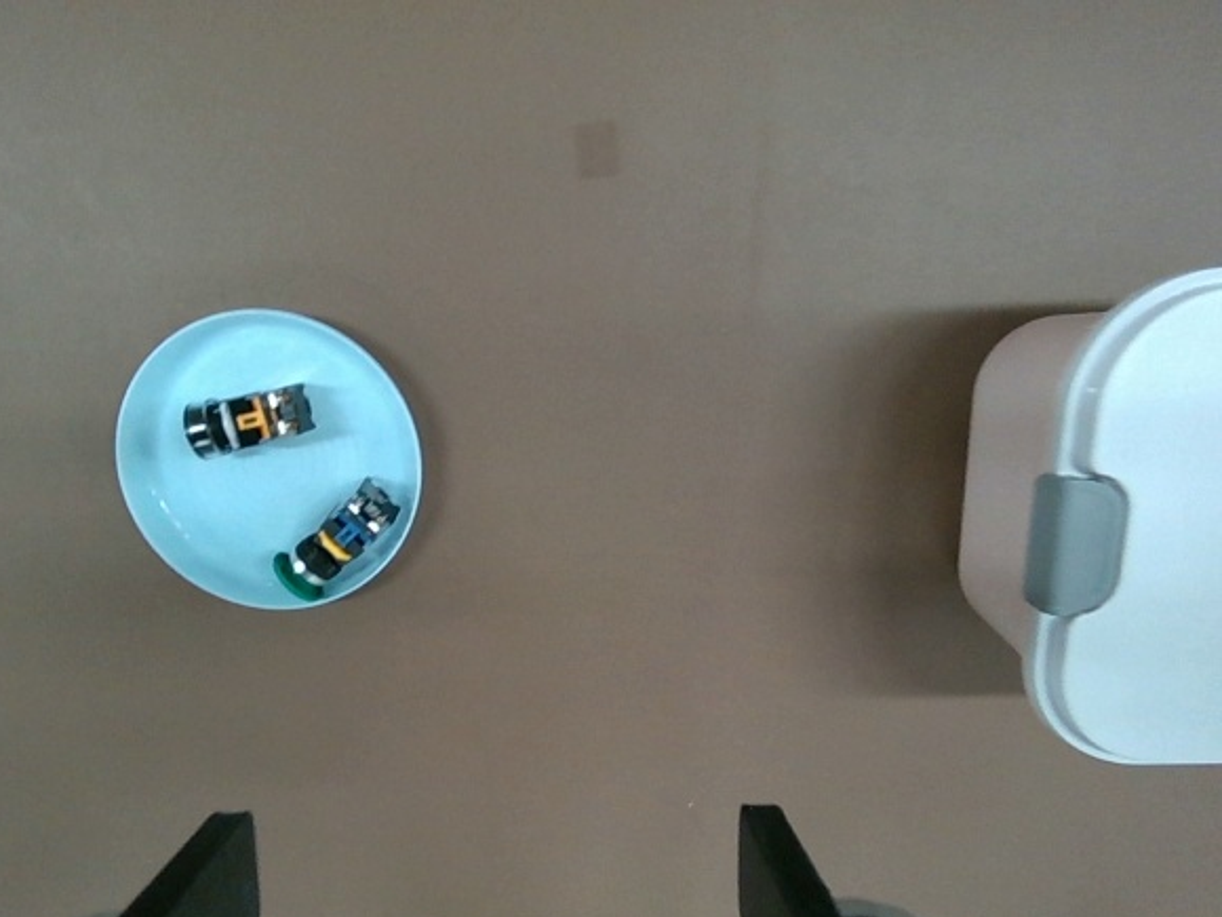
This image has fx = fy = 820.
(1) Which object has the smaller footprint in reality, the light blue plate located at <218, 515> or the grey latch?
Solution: grey latch
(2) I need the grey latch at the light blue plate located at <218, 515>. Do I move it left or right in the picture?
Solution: left
